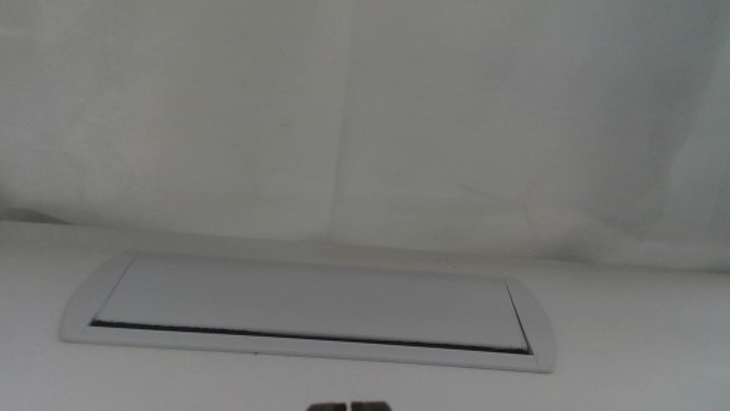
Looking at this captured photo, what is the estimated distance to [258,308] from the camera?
1.544 feet

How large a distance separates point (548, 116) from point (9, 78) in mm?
430

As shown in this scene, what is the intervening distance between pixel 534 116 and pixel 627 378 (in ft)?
0.691

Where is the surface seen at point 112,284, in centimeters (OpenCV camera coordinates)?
(-18.8, 5.9, 48.4)

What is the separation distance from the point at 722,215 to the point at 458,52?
10.95 inches

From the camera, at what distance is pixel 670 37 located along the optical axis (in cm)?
48.6

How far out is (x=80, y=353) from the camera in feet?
1.347

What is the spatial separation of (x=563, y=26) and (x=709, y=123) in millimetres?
148

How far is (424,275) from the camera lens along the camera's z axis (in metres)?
0.533

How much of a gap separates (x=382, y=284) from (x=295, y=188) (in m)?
0.113

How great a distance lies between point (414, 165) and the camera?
0.543 metres

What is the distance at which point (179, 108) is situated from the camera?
52.2cm

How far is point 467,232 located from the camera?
574mm

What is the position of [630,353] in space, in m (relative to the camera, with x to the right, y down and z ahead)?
(0.188, 0.105, 0.462)

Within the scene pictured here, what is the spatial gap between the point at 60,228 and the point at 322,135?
242mm

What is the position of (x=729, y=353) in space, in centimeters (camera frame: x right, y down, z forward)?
(26.4, 10.7, 47.2)

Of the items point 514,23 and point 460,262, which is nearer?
point 514,23

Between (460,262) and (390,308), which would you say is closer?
(390,308)

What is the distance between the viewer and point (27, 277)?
48.8 cm

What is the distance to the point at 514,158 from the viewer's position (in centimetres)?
54.0

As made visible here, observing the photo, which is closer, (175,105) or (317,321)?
(317,321)
